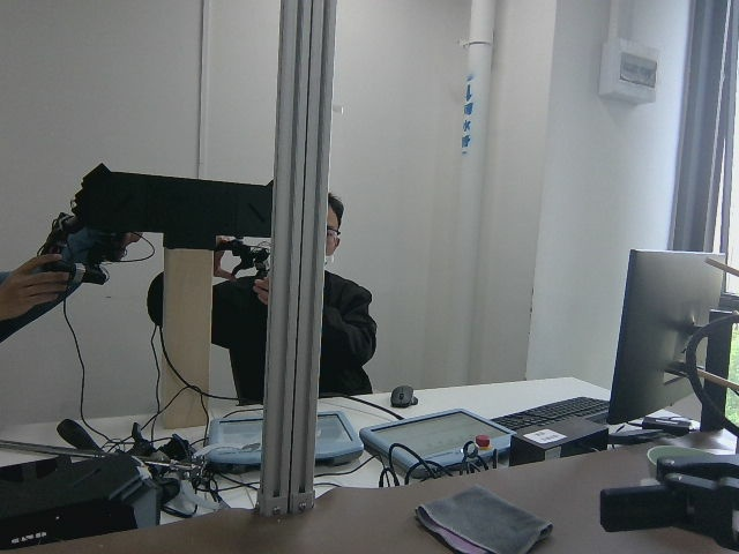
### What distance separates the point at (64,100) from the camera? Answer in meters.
2.222 meters.

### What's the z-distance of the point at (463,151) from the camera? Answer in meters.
2.704 meters.

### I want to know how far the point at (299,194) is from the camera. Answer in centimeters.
63.1 centimeters.

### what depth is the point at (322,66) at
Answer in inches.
24.7 inches.

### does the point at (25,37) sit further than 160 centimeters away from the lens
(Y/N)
Y.

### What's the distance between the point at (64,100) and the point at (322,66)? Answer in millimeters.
2065 millimeters.

